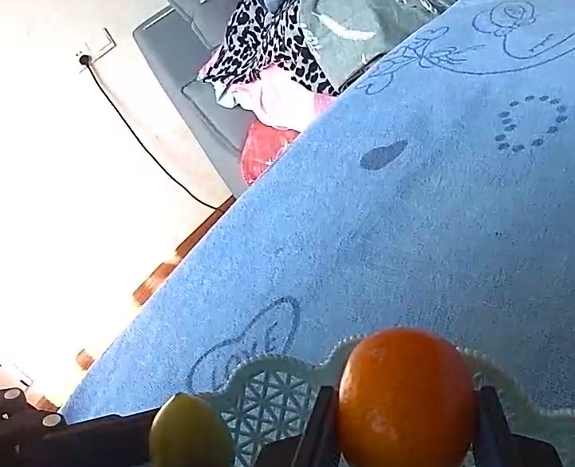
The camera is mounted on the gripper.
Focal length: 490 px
What's the z-distance of the surface at column 478, row 88 from the camera?
Answer:
around 351 mm
Could you tell me how far apart the surface at column 363, row 154 and the surface at column 478, row 88 really are?
Answer:
around 105 mm
How much distance separates the camera from the surface at column 407, row 265?
Answer:
around 255 mm
depth of the surface at column 187, row 357
Answer:
around 298 mm
In this picture, how far from the camera is the surface at column 3, row 121?
Answer:
around 1539 mm
If I'm looking through this camera, how far away is the surface at column 363, row 154?
Answer:
around 362 mm
